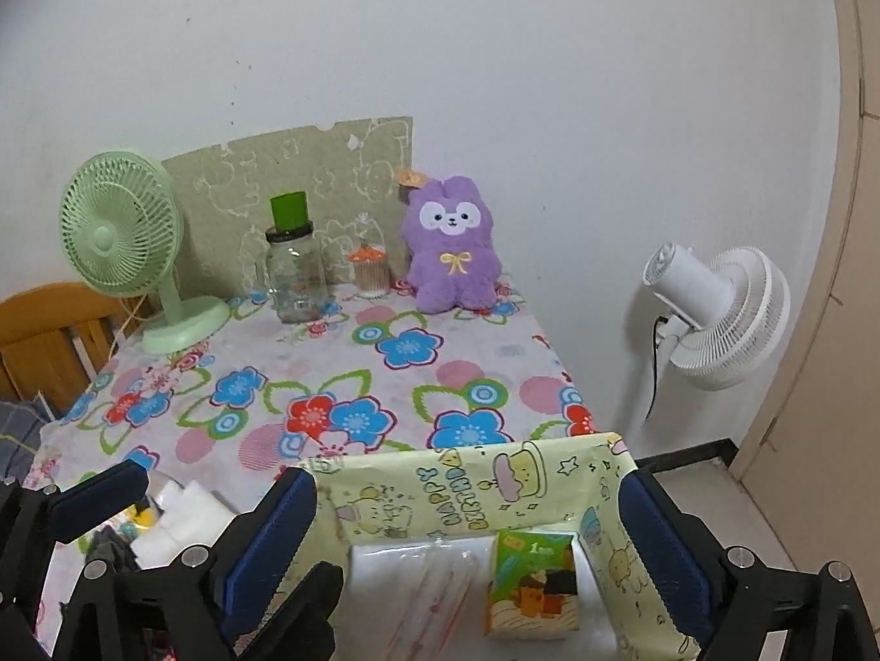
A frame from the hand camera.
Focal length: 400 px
Which direction would be a mistaken instruction for sliding from the white fan over to the purple plush in this image, right or left? right
If this photo were flipped top to bottom, would the white fan appear to the left or right of the purple plush? right
